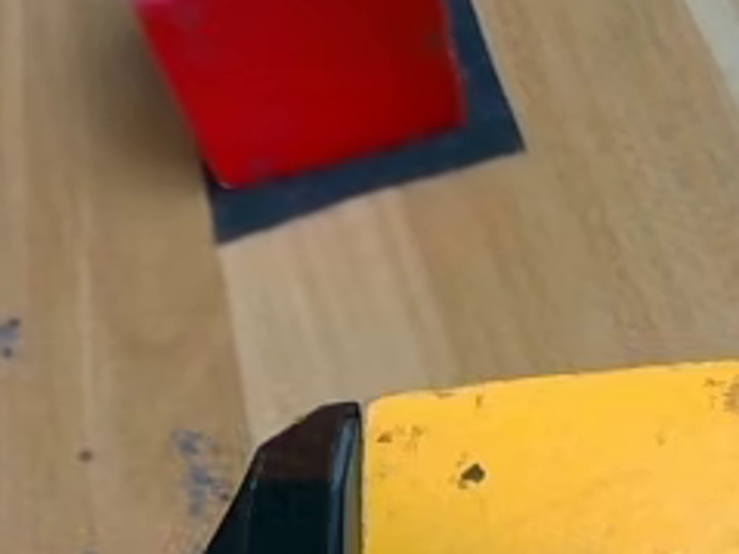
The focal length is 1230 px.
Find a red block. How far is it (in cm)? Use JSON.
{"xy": [304, 57], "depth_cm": 17.5}
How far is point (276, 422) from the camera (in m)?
0.173
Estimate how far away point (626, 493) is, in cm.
11.2
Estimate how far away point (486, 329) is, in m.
0.174
